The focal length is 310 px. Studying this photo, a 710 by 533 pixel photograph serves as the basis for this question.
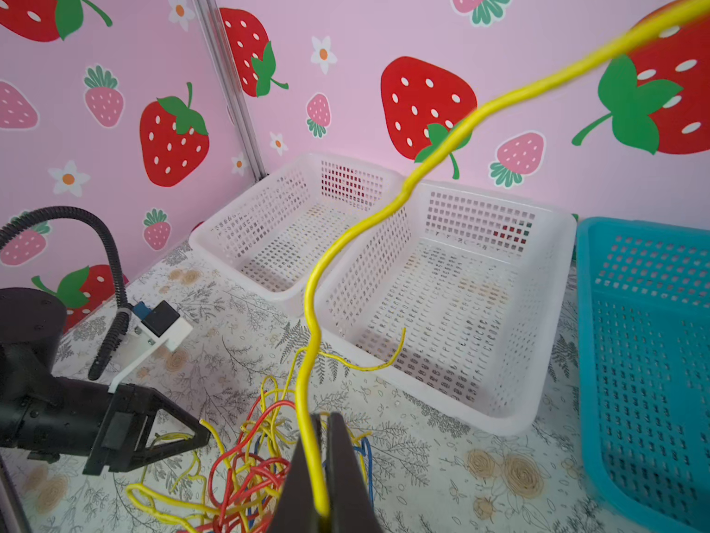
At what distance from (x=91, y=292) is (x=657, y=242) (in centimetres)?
97.8

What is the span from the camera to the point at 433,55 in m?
0.50

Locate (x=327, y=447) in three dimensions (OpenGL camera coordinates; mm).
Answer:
(-7, -43, -80)

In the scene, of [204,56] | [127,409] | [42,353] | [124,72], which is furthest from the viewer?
[204,56]

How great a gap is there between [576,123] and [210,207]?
2.567 feet

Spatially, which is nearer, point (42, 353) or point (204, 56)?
point (42, 353)

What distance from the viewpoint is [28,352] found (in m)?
0.20

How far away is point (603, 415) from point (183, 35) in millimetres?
929

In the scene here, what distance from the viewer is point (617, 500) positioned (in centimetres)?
26.1

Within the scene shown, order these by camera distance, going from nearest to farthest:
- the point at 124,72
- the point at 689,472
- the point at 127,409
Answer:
the point at 127,409
the point at 689,472
the point at 124,72

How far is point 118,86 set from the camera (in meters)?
0.54

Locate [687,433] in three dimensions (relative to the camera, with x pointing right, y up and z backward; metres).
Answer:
(0.355, -0.168, -0.381)

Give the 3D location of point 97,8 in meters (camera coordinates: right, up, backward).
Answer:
(-0.451, 0.422, -0.483)

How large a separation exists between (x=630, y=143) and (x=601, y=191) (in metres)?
0.07

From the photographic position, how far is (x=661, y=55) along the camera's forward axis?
38.8cm

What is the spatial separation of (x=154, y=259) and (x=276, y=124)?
0.43 metres

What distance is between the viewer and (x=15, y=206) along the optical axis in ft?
1.54

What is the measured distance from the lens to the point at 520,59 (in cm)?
45.1

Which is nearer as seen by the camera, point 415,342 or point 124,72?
point 415,342

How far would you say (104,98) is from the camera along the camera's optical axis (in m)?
0.53

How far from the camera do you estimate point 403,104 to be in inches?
22.55

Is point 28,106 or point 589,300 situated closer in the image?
point 589,300

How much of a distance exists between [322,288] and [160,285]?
40.1cm
